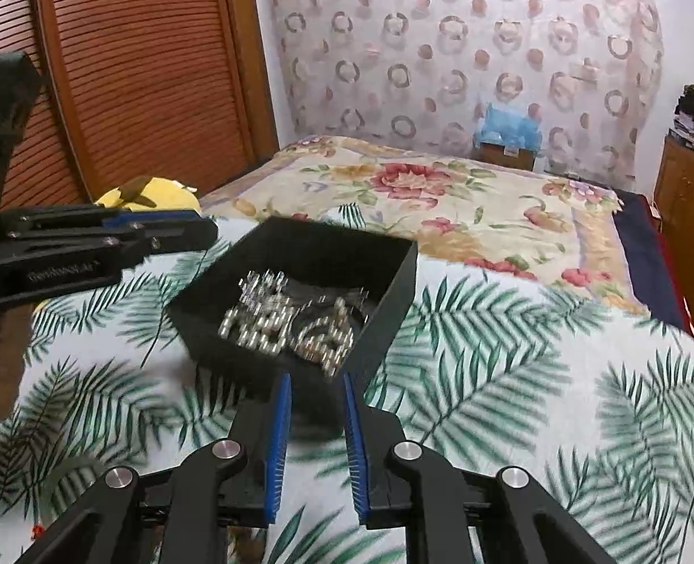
the spot at (70,86) depth (from camera) (mm): 579
further back: the spot at (153,450) or the spot at (307,116): spot at (307,116)
measured distance the spot at (307,116) to the spot at (126,295) (mm): 2135
line length the spot at (259,120) to the spot at (70,86) (mm): 923
